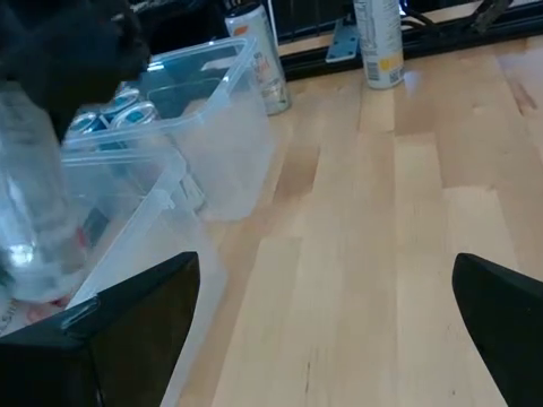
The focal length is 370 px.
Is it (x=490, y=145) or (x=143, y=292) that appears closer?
(x=143, y=292)

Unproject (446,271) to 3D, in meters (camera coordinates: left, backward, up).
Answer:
(-0.147, -0.303, -0.058)

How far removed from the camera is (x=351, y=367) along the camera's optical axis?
0.271 meters

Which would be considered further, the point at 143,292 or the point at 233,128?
the point at 233,128

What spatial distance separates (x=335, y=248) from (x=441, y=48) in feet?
1.328

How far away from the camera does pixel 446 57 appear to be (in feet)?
1.812

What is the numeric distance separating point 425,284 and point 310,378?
12.2 cm

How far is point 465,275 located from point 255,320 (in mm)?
255

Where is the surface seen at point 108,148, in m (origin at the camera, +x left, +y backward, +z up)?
(0.166, -0.378, 0.056)

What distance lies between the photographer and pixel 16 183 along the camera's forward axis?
24.6 cm

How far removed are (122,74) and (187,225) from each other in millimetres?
129

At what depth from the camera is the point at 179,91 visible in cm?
50.5

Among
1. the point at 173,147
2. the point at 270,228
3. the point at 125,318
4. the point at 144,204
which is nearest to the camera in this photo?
the point at 125,318

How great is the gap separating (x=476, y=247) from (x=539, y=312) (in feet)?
0.890

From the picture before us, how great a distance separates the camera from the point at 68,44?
0.632ft

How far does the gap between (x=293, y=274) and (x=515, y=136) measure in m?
0.286

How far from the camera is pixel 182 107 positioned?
1.703 ft

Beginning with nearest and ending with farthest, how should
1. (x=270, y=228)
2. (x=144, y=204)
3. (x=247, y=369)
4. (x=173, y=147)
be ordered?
(x=144, y=204) → (x=247, y=369) → (x=173, y=147) → (x=270, y=228)

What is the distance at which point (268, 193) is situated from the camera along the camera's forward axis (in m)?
0.447

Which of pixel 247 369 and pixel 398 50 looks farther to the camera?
pixel 398 50

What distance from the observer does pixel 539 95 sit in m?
0.426

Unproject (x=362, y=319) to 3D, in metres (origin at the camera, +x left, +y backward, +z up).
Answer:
(-0.074, -0.296, -0.095)

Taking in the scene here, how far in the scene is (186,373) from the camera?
306 millimetres
